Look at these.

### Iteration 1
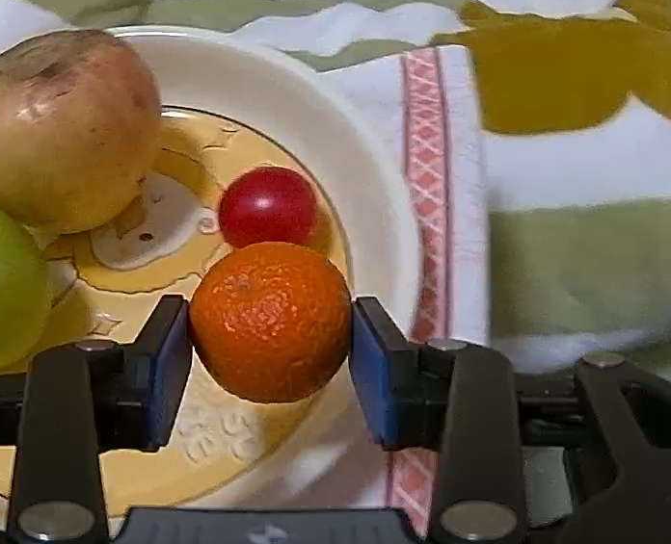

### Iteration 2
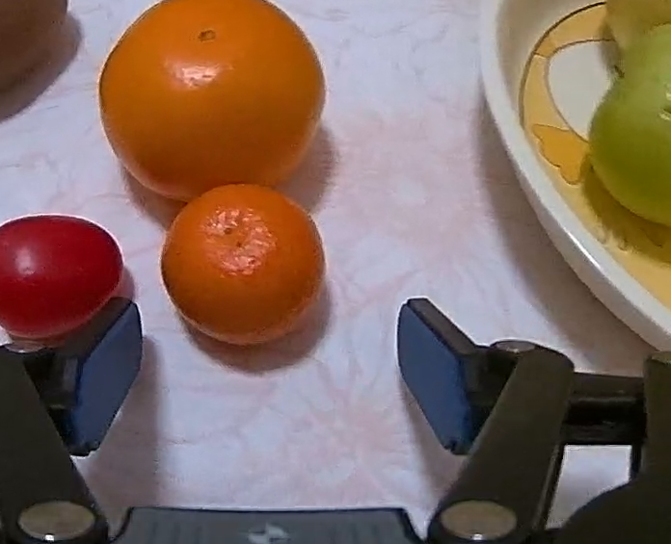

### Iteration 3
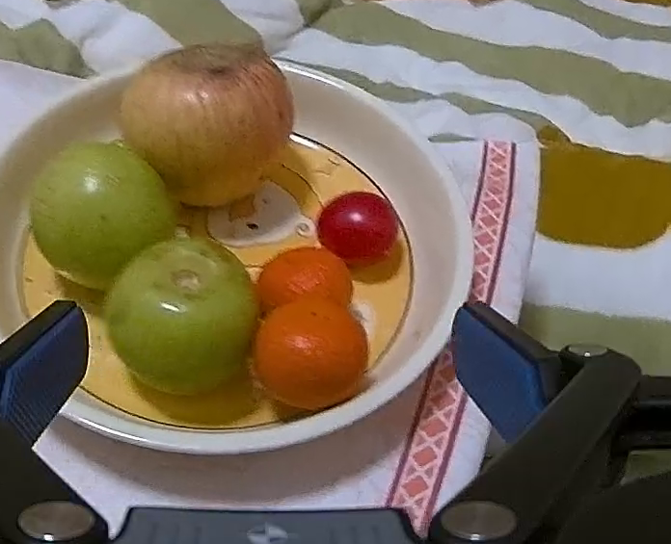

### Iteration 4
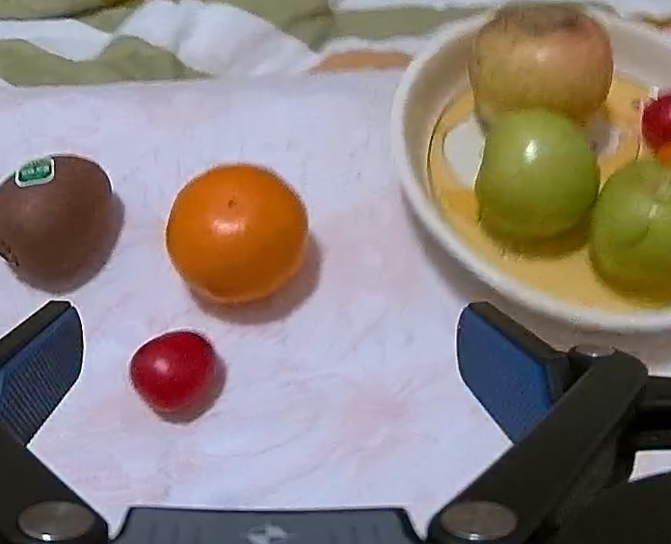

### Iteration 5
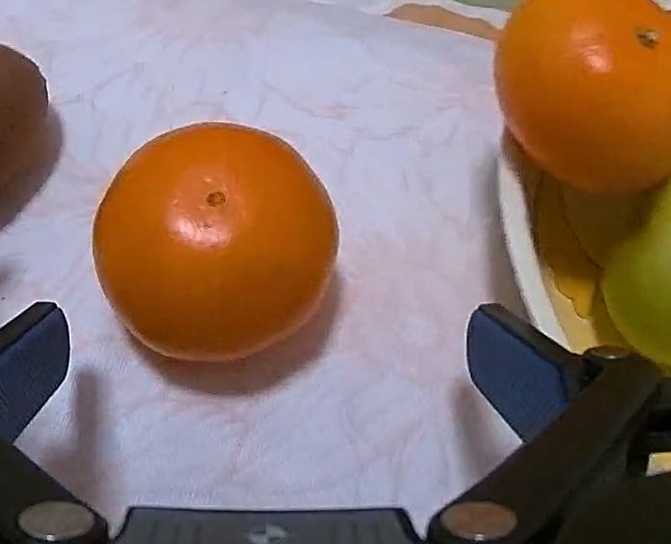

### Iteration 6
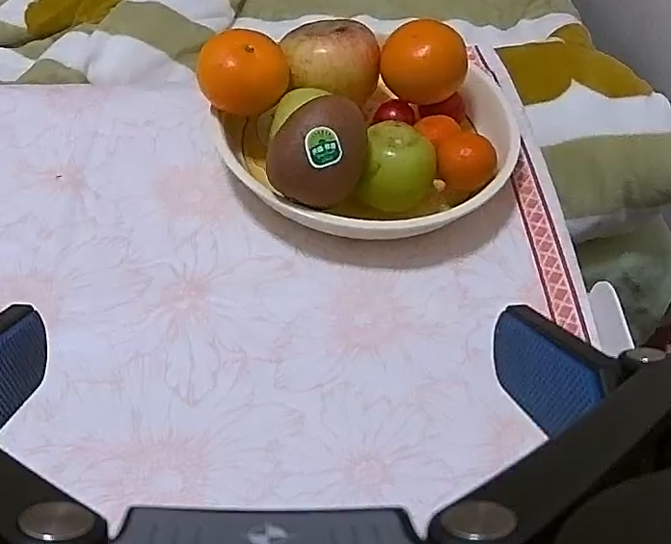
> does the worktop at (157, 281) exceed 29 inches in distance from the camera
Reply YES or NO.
NO
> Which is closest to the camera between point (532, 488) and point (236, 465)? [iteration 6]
point (532, 488)
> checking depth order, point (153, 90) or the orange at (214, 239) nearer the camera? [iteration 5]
the orange at (214, 239)
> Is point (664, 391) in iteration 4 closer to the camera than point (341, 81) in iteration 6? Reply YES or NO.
YES
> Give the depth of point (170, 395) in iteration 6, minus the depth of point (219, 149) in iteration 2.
7.6 inches
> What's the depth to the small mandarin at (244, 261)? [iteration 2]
6.1 inches
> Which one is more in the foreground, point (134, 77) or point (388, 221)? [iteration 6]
point (388, 221)
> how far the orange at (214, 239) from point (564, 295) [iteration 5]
4.2 inches
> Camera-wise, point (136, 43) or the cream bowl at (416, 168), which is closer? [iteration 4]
the cream bowl at (416, 168)
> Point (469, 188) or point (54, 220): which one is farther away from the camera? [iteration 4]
point (469, 188)
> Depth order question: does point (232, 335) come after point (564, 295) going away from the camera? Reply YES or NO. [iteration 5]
NO
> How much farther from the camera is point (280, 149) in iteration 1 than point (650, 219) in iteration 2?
3.2 inches
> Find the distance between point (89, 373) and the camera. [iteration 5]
7.0 inches
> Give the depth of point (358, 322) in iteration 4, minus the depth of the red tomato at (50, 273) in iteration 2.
5.9 inches
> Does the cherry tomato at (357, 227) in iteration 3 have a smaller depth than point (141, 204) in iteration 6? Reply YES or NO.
YES
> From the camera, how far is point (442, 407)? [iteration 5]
7.5 inches
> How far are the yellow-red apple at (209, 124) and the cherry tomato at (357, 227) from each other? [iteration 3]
2.8 inches
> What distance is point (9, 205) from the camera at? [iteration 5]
7.8 inches
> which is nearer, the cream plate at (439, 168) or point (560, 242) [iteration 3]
the cream plate at (439, 168)
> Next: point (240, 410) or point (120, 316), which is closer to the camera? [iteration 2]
point (120, 316)
